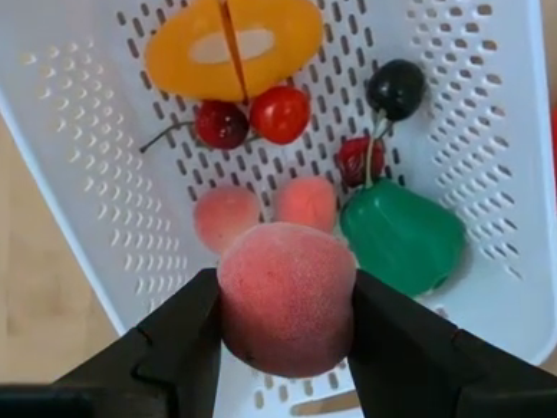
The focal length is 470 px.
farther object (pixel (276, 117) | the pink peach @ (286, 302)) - pixel (276, 117)
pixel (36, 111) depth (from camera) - 135 millimeters
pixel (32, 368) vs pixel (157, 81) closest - pixel (157, 81)
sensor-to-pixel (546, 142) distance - 143 millimeters
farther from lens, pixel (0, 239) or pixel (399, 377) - pixel (0, 239)
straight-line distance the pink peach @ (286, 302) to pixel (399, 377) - 24 millimeters
